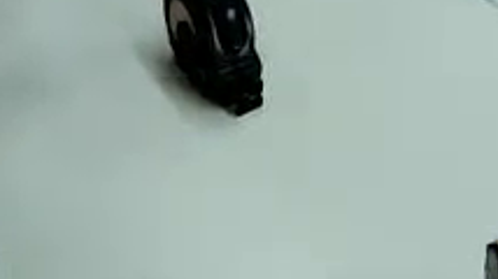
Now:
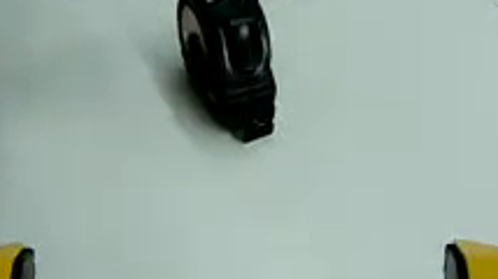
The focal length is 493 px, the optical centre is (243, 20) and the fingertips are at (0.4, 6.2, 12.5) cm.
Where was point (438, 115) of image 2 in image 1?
[411, 82]
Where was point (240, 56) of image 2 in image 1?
[229, 37]
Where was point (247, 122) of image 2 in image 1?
[239, 96]
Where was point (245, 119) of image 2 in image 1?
[236, 94]
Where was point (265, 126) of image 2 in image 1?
[256, 100]
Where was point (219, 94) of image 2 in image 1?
[210, 72]
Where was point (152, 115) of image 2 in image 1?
[144, 100]
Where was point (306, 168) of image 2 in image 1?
[293, 143]
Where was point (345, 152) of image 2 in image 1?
[329, 120]
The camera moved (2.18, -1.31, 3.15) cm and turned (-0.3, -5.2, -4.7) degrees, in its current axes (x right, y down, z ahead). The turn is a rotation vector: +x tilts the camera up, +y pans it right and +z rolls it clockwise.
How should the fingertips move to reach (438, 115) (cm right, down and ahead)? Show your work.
Match in image 1: (411, 82)
Lens distortion: too large to triangulate
Estimated depth ≈ 34.4 cm
Right of the camera ≈ 14.6 cm
Down from the camera ≈ 7.1 cm
Offset = (right, down, depth) − fingertips = (14.6, 7.1, 34.4) − (0.4, 6.2, 12.5) = (14.2, 0.9, 21.9) cm
Would the fingertips close on that exact spot? no
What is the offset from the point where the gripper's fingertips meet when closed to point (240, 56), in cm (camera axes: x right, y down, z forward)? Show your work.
Match in image 1: (229, 37)
Lens distortion: small
With the camera's turn undone = (229, 37) rotated by (0.3, 5.2, 4.7) degrees = (272, 35)
Shift in x = 272 − 240 = 32 px
Pixels from centre = 272 − 243 = 29 px
Depth = (focal length × move right − pixels from centre × move ahead) / shift = (493 × 2.18 − 29 × 3.15) / 32 = (1074.74 − 91.35) / 32 = 983.39 / 32 = 30.7 cm
Right of the camera = (x − centre x) × depth / focal length = (240 − 243) × 30.7 / 493 = -0.2 cm
Down from the camera = (y − centre y) × depth / focal length = (56 − 20) × 30.7 / 493 = 2.2 cm
Offset = (right, down, depth) − fingertips = (-0.2, 2.2, 30.7) − (0.4, 6.2, 12.5) = (-0.6, -4.0, 18.2) cm
Would the fingertips close on that exact spot? no
